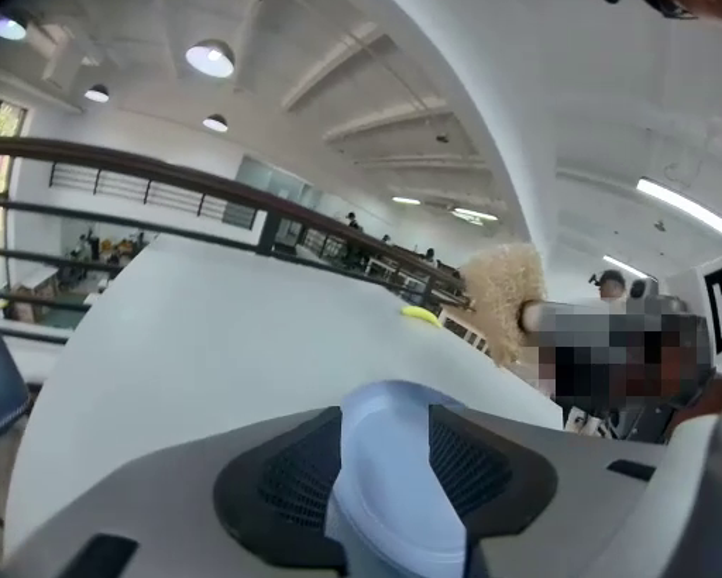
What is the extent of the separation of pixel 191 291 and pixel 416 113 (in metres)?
4.537

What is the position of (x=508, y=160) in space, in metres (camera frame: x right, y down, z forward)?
(1.356, -1.266, 1.598)

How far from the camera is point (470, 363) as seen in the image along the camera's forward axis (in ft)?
1.918

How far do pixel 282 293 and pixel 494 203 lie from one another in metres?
5.870

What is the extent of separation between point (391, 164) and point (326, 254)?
311.2 cm

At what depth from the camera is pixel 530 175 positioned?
2.028 metres

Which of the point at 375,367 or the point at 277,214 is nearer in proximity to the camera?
the point at 375,367

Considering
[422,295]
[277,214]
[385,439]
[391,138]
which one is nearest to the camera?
[385,439]

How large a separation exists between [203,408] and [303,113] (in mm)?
7047

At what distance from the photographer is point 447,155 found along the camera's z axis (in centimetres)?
414.9

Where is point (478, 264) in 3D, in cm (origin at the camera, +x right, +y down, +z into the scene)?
(8.9, -2.0, 14.7)

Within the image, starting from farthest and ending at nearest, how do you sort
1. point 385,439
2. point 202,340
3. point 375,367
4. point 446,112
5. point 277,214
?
1. point 446,112
2. point 277,214
3. point 375,367
4. point 202,340
5. point 385,439

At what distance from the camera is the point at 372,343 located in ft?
1.586

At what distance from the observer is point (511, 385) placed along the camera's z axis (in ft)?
1.715

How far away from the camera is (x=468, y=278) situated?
0.512 feet

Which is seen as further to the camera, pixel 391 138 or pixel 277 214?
pixel 391 138

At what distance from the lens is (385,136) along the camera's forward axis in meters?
4.554

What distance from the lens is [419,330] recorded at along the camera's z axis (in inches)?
27.45

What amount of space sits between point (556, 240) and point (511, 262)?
6520 mm

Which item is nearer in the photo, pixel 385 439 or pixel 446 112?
pixel 385 439

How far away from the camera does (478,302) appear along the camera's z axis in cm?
14.6

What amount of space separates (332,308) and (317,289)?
0.123m

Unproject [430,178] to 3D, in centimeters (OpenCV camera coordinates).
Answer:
(186.6, -310.9, 540.8)
